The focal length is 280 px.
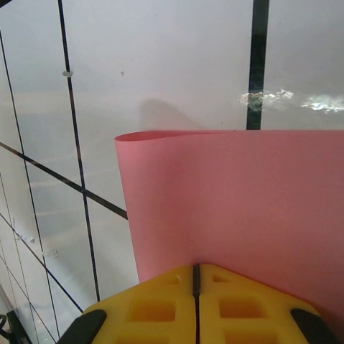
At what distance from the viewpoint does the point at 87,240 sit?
0.165 metres

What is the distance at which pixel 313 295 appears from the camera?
6.2 cm

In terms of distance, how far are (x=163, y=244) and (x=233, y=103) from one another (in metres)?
0.053

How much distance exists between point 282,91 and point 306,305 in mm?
48

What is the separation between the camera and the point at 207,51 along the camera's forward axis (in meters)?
0.072

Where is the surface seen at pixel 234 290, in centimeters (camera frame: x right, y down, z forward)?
(1.6, 3.0, 7.0)

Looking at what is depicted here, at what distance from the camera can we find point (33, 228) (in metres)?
0.254

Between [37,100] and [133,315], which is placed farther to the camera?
[37,100]

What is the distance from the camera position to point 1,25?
0.623 ft

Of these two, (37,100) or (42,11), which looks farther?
(37,100)

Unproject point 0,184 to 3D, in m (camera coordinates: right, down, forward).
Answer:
(-0.185, 0.013, 0.317)

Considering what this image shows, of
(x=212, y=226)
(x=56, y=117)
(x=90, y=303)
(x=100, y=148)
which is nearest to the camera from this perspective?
(x=212, y=226)

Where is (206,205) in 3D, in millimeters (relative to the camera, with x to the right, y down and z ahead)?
(10, 9, 79)

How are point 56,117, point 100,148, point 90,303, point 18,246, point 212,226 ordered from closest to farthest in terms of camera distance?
point 212,226
point 100,148
point 56,117
point 90,303
point 18,246

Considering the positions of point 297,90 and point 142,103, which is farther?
point 142,103

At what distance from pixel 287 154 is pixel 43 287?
29.1 centimetres

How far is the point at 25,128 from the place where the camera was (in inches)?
7.95

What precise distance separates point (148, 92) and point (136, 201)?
38 millimetres

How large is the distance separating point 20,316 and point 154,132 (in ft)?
1.585

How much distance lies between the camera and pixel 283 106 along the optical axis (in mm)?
60

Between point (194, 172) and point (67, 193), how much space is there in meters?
0.114

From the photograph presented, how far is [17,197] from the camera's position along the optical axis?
0.888 ft

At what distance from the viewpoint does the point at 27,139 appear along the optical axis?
0.674ft
